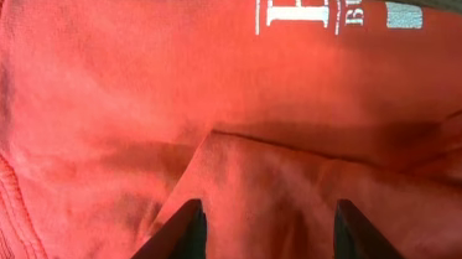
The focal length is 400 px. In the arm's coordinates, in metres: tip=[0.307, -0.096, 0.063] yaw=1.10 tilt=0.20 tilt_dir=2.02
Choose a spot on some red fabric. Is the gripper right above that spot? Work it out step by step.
Red fabric: pixel (136, 96)
Going straight down, the gripper lands at: (251, 114)
Error right in the image ≈ -0.041 m
Error up in the image ≈ 0.012 m
Image right, in the arm's axes = (cos(yaw), sin(yaw)) = (cos(1.10), sin(1.10)) = (0.454, 0.891)
Image up, in the arm's axes = (-sin(yaw), cos(yaw)) = (-0.891, 0.454)
Move = error right × image right + error up × image up = -0.041 × (0.454, 0.891) + 0.012 × (-0.891, 0.454) = (-0.029, -0.031) m
New position = tip + move = (0.307, -0.096) + (-0.029, -0.031) = (0.278, -0.127) m
Length of the move = √((-0.029)² + (-0.031)²) = 0.042 m
Lined up (within 0.02 m)? 0.042 ≥ 0.02, so no
